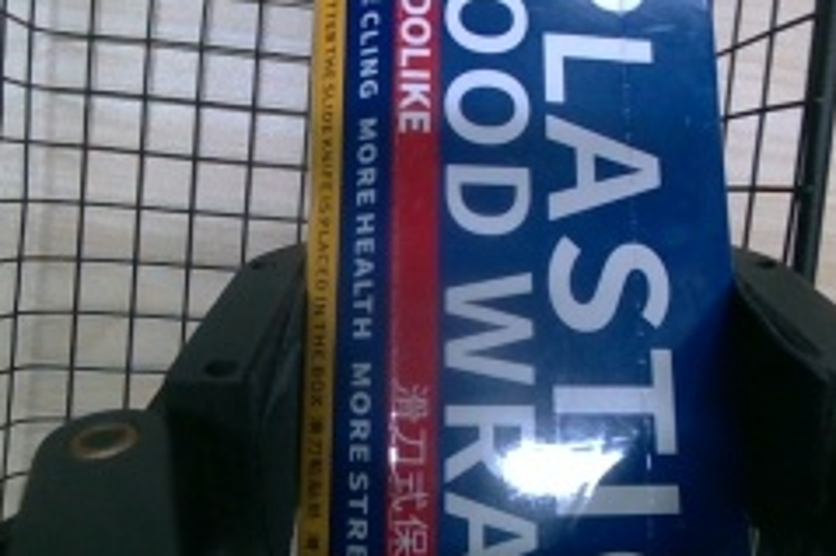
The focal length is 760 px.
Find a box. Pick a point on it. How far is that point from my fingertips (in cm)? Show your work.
Where the fingertips would meet: pixel (498, 302), depth ≈ 11.4 cm
Box: pixel (522, 522), depth ≈ 7.9 cm
Forward = object depth - fingertip depth = 7.9 - 11.4 = -3.5 cm
Right of the fingertips ≈ 0.0 cm
Down from the fingertips ≈ 2.1 cm
Distance = sqrt(forward^2 + right^2 + down^2) = sqrt((-3.5)^2 + 0.0^2 + 2.1^2) = 4.1 cm
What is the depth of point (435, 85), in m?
0.087
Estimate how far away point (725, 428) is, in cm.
8.4
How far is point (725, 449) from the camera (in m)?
0.084
